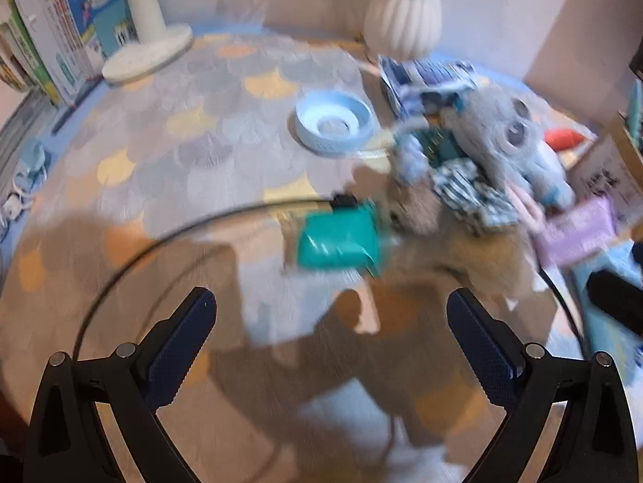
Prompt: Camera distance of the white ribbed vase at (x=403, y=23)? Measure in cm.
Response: 25.3

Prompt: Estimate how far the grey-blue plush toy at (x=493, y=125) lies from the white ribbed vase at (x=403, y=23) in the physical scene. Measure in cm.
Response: 17.1

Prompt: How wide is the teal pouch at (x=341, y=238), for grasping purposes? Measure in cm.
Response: 5.0

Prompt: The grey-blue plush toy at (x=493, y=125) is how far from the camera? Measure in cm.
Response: 16.4

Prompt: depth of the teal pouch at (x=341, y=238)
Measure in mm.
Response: 176

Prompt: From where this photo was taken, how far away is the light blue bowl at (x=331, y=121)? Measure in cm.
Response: 26.1

